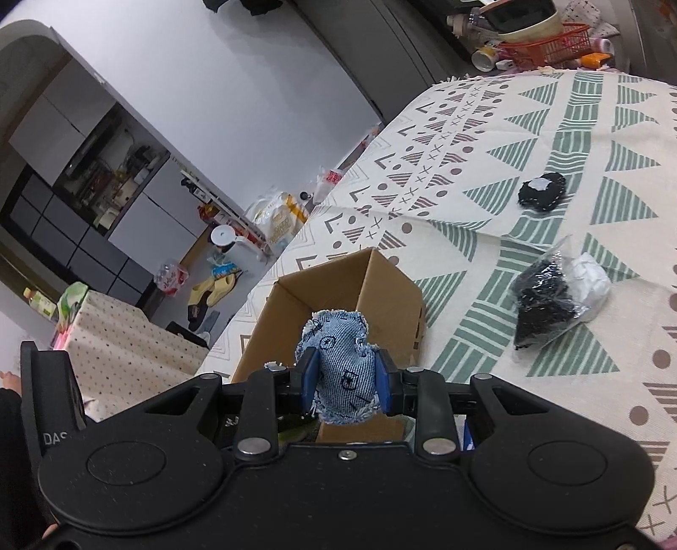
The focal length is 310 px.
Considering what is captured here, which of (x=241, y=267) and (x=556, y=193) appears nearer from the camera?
(x=556, y=193)

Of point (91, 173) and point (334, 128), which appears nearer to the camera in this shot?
point (334, 128)

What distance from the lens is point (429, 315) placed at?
1.017 feet

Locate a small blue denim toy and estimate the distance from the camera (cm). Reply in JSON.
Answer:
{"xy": [340, 359], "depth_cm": 13.3}

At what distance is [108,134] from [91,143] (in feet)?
0.861

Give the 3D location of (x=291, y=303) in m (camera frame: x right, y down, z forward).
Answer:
(-0.066, 0.030, 0.371)

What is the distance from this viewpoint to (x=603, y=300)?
0.183 metres

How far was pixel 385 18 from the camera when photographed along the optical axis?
953mm

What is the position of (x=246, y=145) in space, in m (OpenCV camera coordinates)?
(-0.447, -0.592, 1.270)

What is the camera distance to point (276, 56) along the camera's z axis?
118.8 cm

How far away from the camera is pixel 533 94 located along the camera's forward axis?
0.385 meters

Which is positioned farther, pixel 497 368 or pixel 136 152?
pixel 136 152

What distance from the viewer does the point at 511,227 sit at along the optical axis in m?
0.292

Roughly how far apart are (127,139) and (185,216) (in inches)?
39.13

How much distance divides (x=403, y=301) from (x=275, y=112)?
1.339m

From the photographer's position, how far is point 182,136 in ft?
3.616

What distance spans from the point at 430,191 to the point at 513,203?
133mm

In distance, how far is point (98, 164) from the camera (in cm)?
197.5
